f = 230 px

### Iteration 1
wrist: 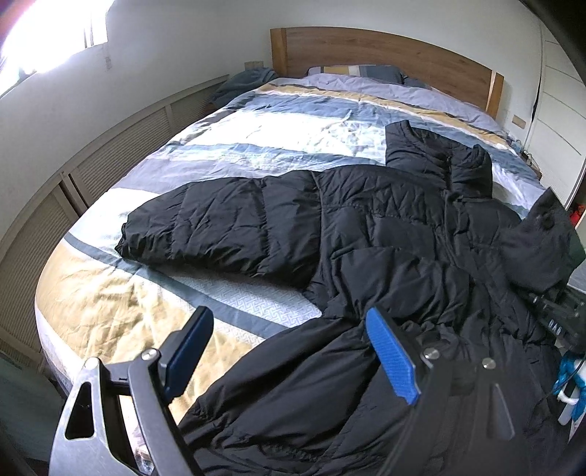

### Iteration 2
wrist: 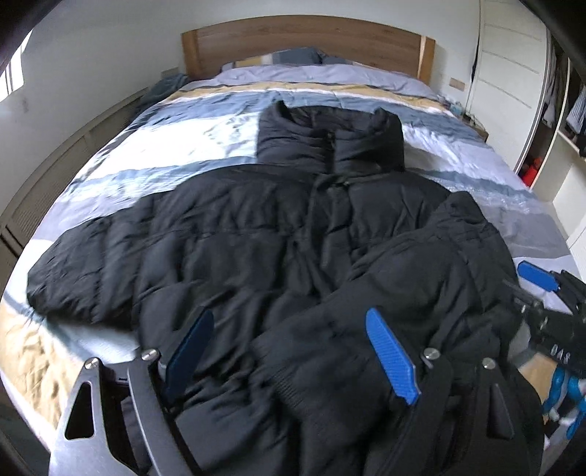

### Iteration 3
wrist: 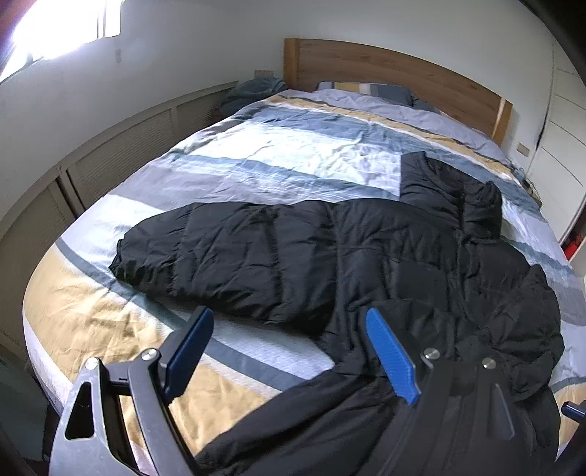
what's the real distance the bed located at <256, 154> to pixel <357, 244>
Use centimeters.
about 42.1 cm
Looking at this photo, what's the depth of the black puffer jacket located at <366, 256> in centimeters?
about 28.9 cm
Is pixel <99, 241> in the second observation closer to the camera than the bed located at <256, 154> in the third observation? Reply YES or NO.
YES
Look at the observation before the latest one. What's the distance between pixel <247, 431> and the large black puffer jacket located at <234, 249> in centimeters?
about 18.6 cm
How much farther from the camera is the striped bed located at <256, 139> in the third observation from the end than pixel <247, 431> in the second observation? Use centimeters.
47.5 cm
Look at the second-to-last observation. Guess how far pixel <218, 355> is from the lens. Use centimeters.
about 16.2 cm
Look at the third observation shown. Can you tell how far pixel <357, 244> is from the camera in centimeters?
about 31.3 cm
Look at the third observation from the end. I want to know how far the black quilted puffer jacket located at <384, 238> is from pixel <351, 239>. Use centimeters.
about 5.0 cm
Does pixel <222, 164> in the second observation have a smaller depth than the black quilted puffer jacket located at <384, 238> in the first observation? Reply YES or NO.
NO
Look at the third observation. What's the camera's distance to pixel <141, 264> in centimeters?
about 24.7 cm
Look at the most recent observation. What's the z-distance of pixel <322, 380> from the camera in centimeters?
about 18.7 cm
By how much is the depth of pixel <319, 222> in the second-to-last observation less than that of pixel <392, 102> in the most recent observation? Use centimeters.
82.7 cm
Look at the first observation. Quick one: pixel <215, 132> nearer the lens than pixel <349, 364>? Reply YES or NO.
NO
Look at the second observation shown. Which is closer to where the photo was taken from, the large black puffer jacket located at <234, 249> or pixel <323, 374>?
pixel <323, 374>
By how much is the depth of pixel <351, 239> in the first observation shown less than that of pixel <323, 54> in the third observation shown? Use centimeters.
90.5 cm
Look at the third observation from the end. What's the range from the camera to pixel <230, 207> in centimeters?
about 32.2 cm
